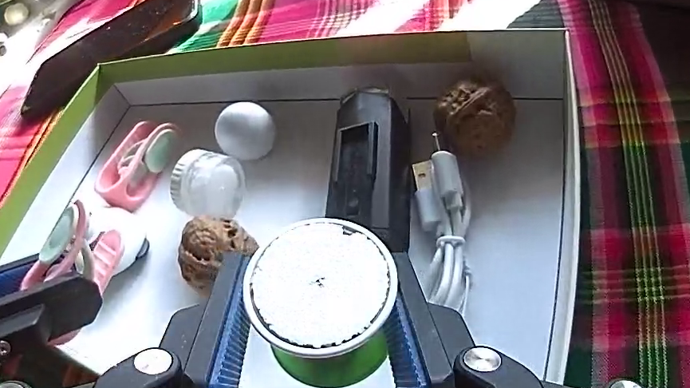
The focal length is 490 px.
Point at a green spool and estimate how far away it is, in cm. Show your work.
Location: (321, 302)
Edges: (243, 289), (391, 313)
Size in pixels = √((391 − 243)² + (313 − 289)²) = 150 px
Physical size ≈ 3.2 cm
Depth = focal length × physical size ÷ size in pixels = 490 × 3.2 ÷ 150 = 10.5 cm
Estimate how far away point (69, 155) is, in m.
0.243
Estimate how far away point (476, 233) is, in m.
0.155
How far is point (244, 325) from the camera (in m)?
0.104
